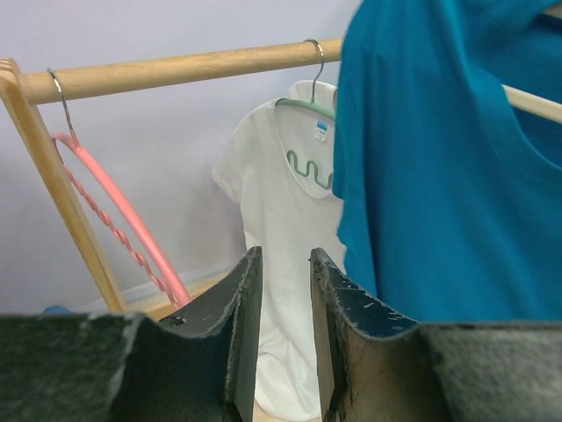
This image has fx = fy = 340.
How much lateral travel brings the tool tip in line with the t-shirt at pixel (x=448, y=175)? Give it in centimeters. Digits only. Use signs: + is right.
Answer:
13.4
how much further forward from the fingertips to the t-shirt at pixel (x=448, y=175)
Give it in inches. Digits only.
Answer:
5.0
